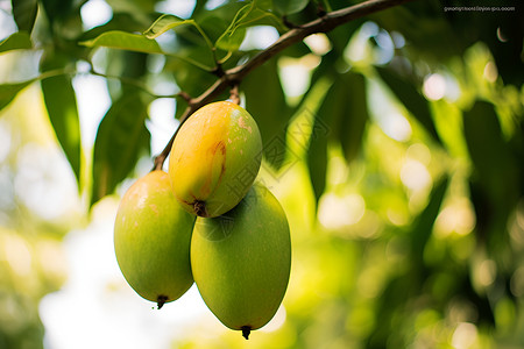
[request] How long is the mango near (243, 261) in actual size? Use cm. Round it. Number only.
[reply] 10
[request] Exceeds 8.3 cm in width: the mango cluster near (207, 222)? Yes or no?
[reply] yes
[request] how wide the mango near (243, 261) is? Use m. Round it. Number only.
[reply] 0.07
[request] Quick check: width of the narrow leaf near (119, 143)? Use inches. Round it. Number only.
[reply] 2
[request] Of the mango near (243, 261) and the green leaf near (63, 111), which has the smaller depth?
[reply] mango
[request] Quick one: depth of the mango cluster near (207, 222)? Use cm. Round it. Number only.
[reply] 57
